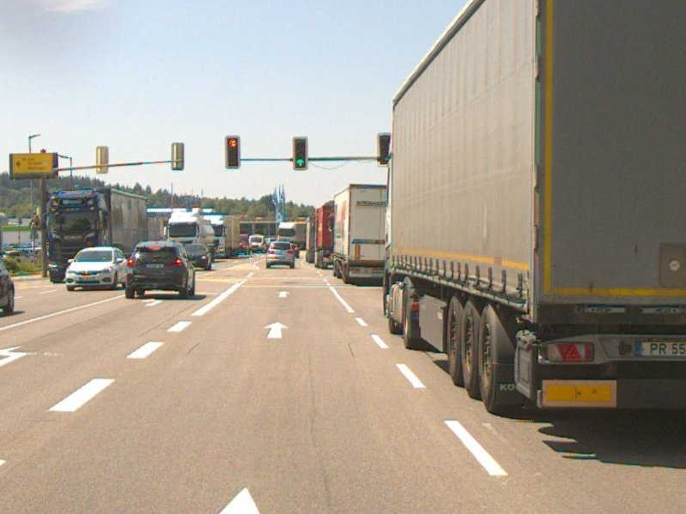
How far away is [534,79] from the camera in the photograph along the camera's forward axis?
10.7 metres

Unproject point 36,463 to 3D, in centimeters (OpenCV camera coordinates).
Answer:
(-217, 139, 971)

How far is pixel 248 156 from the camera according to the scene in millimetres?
59980

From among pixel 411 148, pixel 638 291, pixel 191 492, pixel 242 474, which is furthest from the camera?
pixel 411 148

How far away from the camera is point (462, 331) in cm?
1599

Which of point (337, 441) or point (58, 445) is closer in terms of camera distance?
point (58, 445)

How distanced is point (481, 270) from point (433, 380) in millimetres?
2819

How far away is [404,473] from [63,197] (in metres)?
53.4

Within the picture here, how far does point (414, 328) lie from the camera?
2100 centimetres

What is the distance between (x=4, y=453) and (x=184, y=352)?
9.76 m

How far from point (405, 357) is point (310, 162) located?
132ft

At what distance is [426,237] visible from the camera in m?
19.0

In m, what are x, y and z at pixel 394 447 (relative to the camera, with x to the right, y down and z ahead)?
(0.40, 1.44, 11.02)

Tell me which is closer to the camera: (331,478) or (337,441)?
(331,478)

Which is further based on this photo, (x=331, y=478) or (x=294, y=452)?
(x=294, y=452)

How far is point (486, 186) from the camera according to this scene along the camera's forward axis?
1341cm

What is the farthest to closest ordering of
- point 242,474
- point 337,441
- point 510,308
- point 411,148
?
point 411,148 → point 510,308 → point 337,441 → point 242,474

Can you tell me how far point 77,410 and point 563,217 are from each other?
5248 millimetres

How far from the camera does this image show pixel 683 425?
12493mm

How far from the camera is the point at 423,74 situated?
772 inches

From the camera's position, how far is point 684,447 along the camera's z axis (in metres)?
11.1

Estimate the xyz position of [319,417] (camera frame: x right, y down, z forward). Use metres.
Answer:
(-0.22, 1.40, 12.67)

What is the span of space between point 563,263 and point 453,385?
5.86 meters
